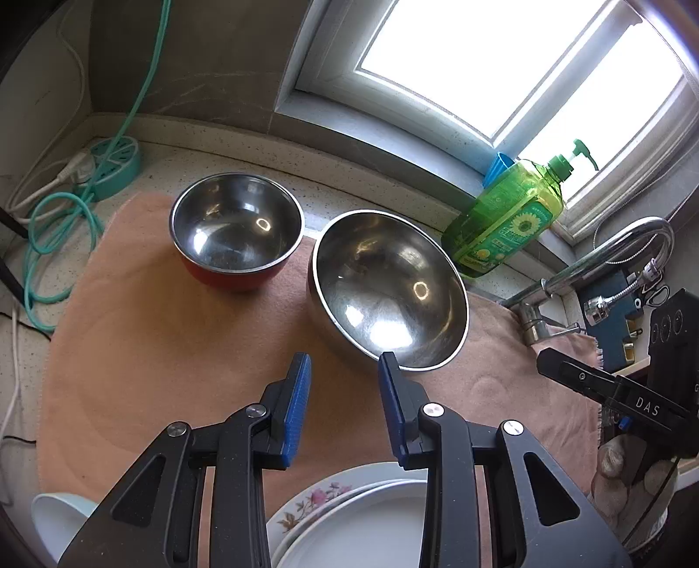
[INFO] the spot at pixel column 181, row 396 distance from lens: 16.6 cm.
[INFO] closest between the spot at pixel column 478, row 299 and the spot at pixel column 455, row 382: The spot at pixel column 455, row 382.
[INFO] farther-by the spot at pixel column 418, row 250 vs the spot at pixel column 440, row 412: 17.4 cm.
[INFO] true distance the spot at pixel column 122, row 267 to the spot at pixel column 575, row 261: 89.5 cm.
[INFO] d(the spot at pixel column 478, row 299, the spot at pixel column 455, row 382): 13.6 cm.
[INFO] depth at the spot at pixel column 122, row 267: 18.2 cm.
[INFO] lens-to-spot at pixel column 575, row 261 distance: 52.4 cm.
